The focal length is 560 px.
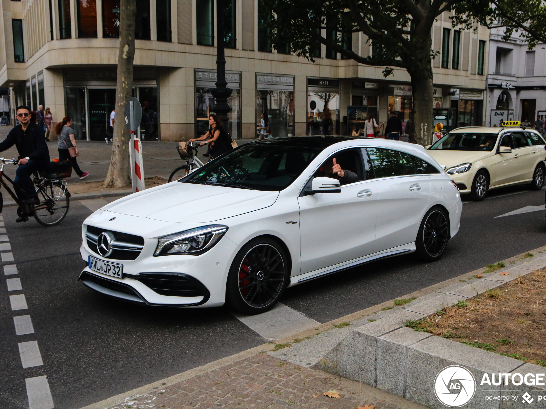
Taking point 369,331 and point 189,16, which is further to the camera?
point 189,16

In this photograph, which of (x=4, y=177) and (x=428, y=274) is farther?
(x=4, y=177)

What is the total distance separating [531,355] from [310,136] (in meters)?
3.61

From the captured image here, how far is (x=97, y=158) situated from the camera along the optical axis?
2065 centimetres

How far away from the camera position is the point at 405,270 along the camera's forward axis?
6.67m

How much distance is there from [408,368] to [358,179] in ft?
9.98

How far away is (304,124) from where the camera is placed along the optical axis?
114 feet

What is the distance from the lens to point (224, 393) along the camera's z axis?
3.40 meters

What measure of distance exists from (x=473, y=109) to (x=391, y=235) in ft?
155

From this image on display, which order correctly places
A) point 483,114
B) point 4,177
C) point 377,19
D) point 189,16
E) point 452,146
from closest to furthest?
point 4,177
point 452,146
point 377,19
point 189,16
point 483,114

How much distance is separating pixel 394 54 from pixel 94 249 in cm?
1483

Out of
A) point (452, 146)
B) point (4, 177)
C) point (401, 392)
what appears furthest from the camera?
point (452, 146)

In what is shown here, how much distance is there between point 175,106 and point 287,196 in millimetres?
24675

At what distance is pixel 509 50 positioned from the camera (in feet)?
165

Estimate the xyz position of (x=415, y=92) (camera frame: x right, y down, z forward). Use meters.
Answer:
(4.85, -3.81, 18.88)

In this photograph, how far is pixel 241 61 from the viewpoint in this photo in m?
30.8

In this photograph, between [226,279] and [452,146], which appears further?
[452,146]

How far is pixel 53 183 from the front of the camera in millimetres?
9361

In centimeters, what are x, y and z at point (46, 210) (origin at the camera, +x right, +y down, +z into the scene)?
(-375, 10, 931)

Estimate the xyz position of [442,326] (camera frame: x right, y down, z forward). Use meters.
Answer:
(1.16, 0.83, 3.81)

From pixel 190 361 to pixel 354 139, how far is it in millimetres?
3307

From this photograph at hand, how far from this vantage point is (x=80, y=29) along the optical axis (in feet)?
90.5

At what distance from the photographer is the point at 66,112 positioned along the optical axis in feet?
97.1
